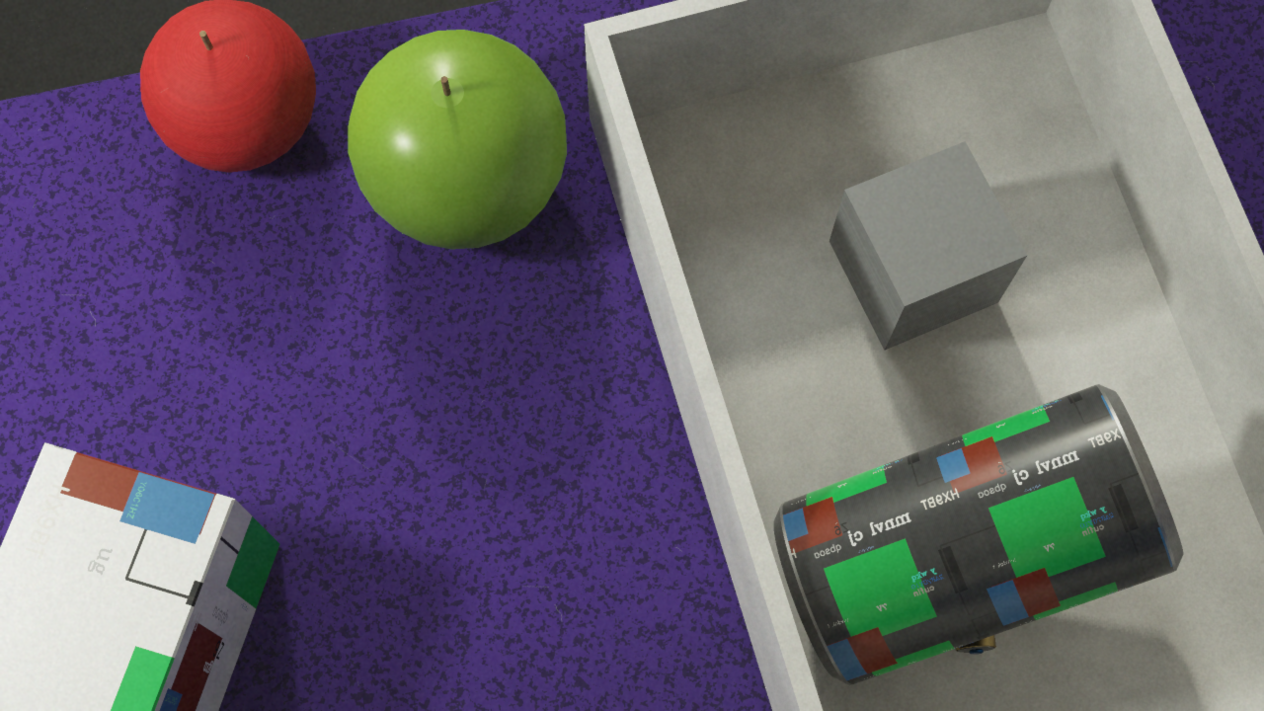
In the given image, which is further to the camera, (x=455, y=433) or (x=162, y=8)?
(x=162, y=8)

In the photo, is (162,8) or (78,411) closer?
(78,411)

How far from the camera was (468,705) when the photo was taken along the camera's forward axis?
23.04 inches

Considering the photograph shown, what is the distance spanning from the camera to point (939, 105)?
2.156ft

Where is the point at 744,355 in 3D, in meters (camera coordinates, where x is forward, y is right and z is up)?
(0.624, 0.043, 0.000)

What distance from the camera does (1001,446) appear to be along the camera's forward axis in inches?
20.88

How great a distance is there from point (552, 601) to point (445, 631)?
4.0 cm

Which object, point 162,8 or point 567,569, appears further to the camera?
point 162,8

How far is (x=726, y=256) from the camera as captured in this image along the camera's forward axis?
637mm

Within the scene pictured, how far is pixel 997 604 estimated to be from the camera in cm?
52.5

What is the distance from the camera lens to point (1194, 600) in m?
0.594

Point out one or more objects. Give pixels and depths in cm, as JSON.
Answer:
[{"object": "can", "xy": [976, 536], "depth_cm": 52.0}]

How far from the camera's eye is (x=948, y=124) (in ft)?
2.147

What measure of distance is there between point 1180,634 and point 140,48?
1354mm

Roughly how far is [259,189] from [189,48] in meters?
0.069

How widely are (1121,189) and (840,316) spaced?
0.409 feet

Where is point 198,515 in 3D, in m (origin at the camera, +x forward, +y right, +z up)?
(0.533, -0.141, -0.052)

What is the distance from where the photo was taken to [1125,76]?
2.011ft
